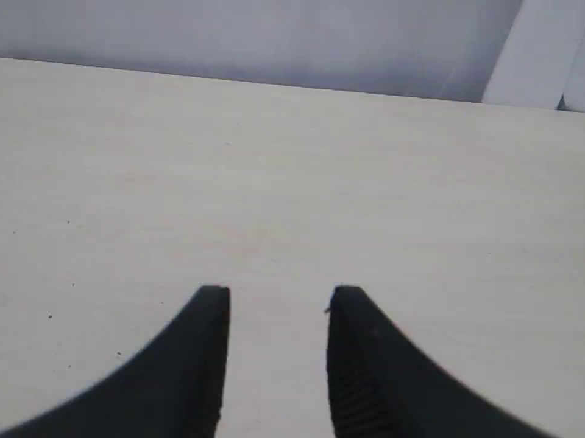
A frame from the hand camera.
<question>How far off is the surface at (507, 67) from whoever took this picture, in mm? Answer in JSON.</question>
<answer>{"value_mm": 673}</answer>
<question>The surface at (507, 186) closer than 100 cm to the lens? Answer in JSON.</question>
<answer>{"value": true}</answer>
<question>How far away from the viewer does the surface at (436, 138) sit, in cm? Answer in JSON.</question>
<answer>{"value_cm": 60.3}</answer>
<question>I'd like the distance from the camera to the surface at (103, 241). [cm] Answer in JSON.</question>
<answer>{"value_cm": 39.1}</answer>
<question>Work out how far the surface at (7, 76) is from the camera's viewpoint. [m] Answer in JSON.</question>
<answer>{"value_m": 0.591}</answer>
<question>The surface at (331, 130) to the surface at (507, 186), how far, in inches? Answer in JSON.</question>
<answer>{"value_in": 7.2}</answer>
